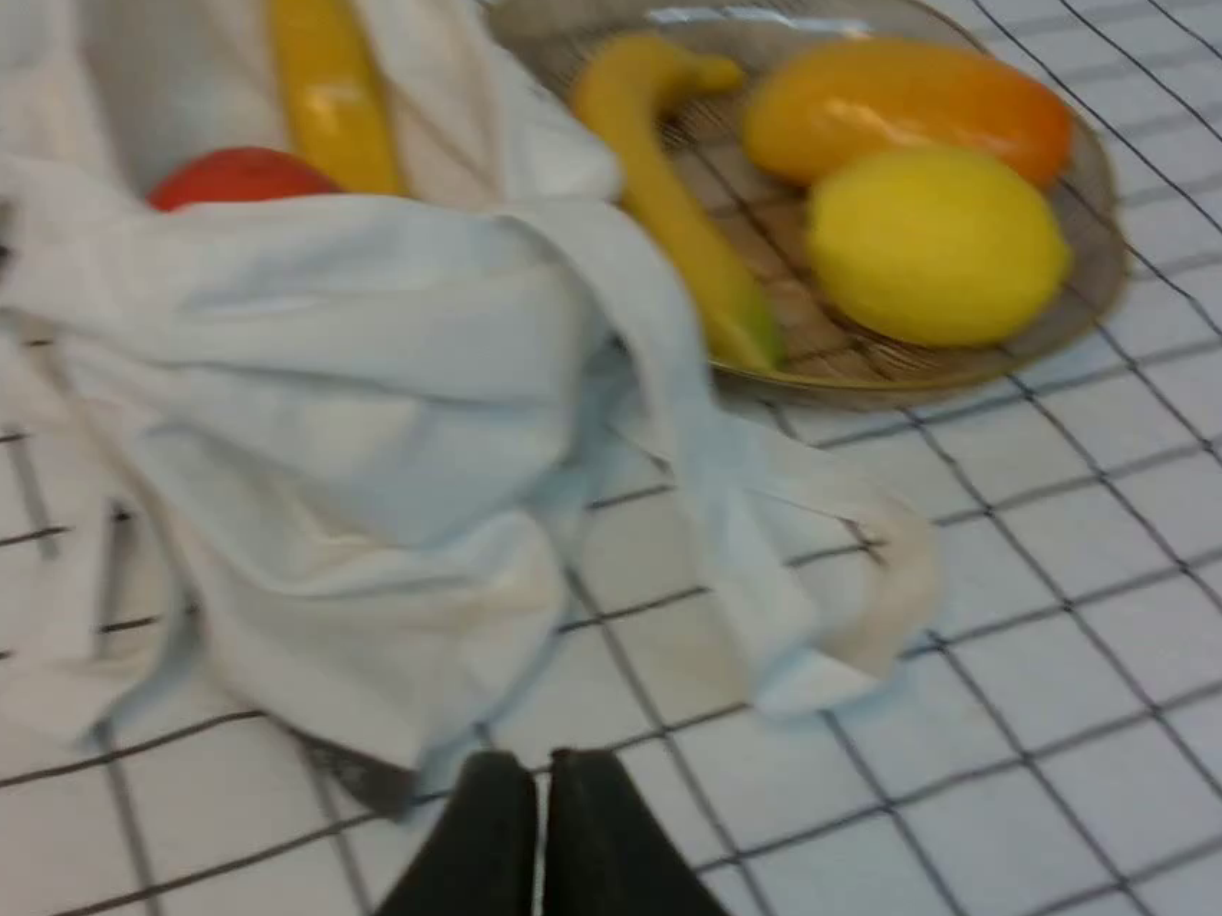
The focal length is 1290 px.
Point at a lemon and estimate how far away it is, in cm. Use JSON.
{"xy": [944, 254], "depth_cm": 41.6}
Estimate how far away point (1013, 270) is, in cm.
42.0
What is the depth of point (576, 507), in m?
0.38
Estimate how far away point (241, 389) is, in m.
0.30
